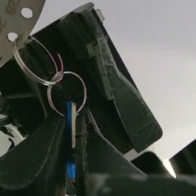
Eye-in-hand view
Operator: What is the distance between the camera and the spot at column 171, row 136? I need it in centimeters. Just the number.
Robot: 98.6
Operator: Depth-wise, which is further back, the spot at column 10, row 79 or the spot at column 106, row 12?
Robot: spot at column 106, row 12
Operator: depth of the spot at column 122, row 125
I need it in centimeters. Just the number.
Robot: 19.1
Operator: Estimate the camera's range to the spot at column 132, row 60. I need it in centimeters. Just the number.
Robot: 86.0
